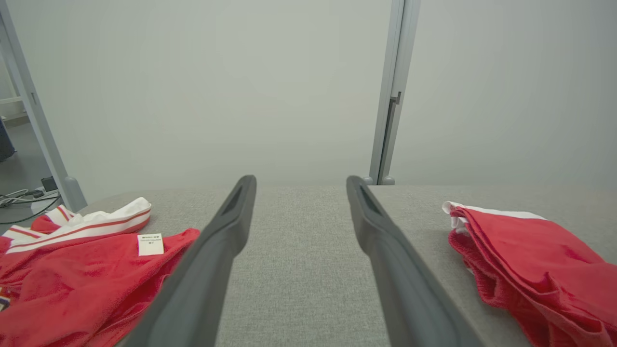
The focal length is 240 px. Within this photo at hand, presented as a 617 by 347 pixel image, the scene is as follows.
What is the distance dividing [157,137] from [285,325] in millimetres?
680

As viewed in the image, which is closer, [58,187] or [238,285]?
[238,285]

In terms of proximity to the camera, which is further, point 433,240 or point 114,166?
point 114,166

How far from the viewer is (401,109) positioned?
2.203 feet

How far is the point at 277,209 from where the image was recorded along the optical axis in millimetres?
369

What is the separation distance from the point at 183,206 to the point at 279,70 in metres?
0.42

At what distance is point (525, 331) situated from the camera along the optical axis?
7.51 inches

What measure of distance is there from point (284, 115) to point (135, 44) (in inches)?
16.53

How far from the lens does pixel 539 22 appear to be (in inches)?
22.65

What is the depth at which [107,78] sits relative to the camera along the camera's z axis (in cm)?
61.2

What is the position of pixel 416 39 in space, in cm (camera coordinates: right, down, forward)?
(27.6, -32.9, 59.5)

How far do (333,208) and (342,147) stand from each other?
368 mm

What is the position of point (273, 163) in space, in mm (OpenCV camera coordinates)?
(-109, -12, 729)

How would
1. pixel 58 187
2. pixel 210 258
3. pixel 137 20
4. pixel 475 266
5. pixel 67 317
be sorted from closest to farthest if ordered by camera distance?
pixel 210 258 → pixel 67 317 → pixel 475 266 → pixel 137 20 → pixel 58 187

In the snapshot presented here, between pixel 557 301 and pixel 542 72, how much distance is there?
2.506ft

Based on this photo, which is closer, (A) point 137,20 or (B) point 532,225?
(B) point 532,225

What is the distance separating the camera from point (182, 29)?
572 mm

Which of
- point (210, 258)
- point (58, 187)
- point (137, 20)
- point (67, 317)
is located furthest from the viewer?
point (58, 187)

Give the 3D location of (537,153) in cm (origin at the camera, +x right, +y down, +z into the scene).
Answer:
(73.7, -4.5, 73.3)

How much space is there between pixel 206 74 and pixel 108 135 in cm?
36.2

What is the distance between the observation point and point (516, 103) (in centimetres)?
66.5

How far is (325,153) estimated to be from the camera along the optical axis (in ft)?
2.36

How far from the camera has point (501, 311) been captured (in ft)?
0.70
